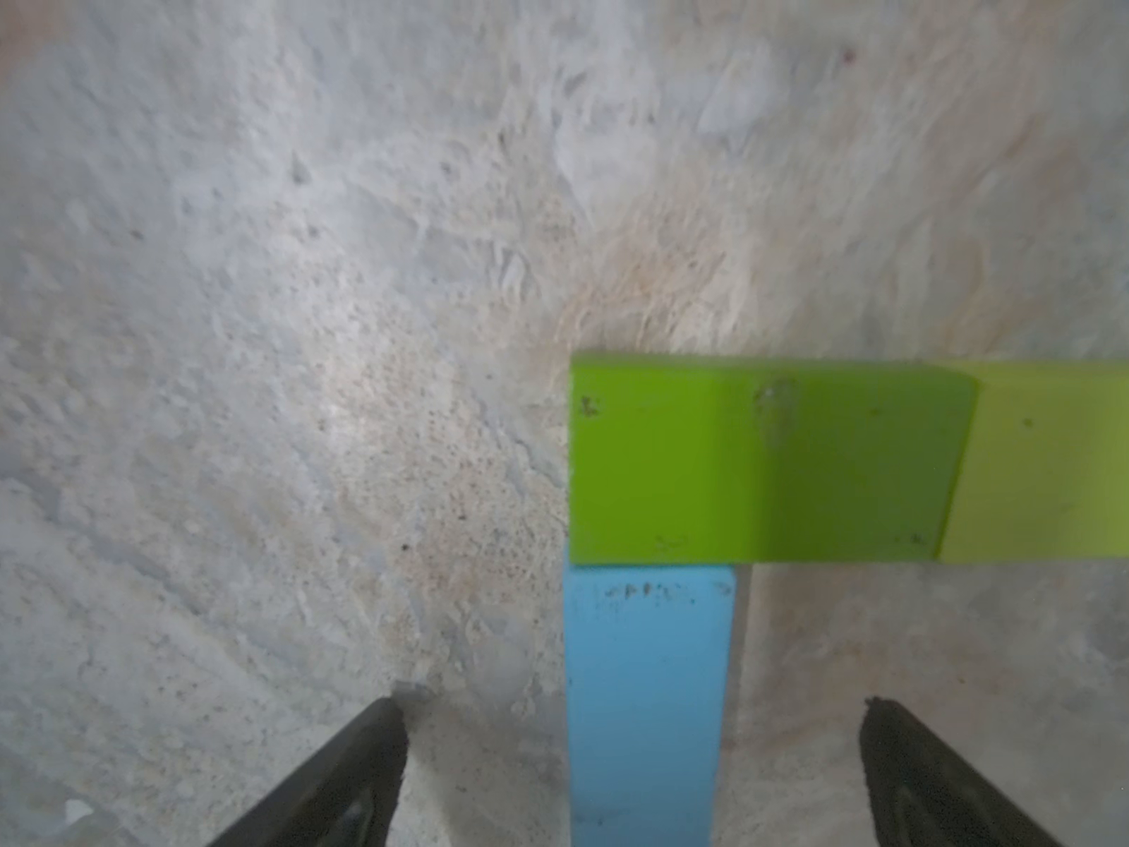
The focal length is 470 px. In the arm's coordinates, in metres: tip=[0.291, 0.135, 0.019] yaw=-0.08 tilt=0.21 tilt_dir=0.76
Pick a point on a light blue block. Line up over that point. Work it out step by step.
Light blue block: pixel (645, 703)
Going straight down, the gripper lands at: (634, 720)
Offset right in the picture ≈ 0.001 m
Offset up in the picture ≈ 0.008 m
Picture right, in the arm's axes = (cos(yaw), sin(yaw)) = (cos(-0.08), sin(-0.08)) = (0.997, -0.080)
Picture up, in the arm's axes = (-sin(yaw), cos(yaw)) = (0.080, 0.997)
Move = offset right × picture right + offset up × picture up = 0.001 × (0.997, -0.080) + 0.008 × (0.080, 0.997) = (0.002, 0.008) m
New position = tip + move = (0.291, 0.135) + (0.002, 0.008) = (0.293, 0.143) m
Distance to move = √(0.002² + 0.008²) = 0.008 m
Already lined up (within 0.02 m)? 0.008 < 0.02, so yes
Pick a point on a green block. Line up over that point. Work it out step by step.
Green block: pixel (758, 459)
Going straight down, the gripper lands at: (634, 720)
Offset right in the picture ≈ 0.019 m
Offset up in the picture ≈ 0.053 m
Picture right, in the arm's axes = (cos(yaw), sin(yaw)) = (cos(-0.08), sin(-0.08)) = (0.997, -0.080)
Picture up, in the arm's axes = (-sin(yaw), cos(yaw)) = (0.080, 0.997)
Move = offset right × picture right + offset up × picture up = 0.019 × (0.997, -0.080) + 0.053 × (0.080, 0.997) = (0.023, 0.051) m
New position = tip + move = (0.291, 0.135) + (0.023, 0.051) = (0.314, 0.186) m
Distance to move = √(0.023² + 0.051²) = 0.056 m
Already lined up (within 0.02 m)? 0.056 ≥ 0.02, so no
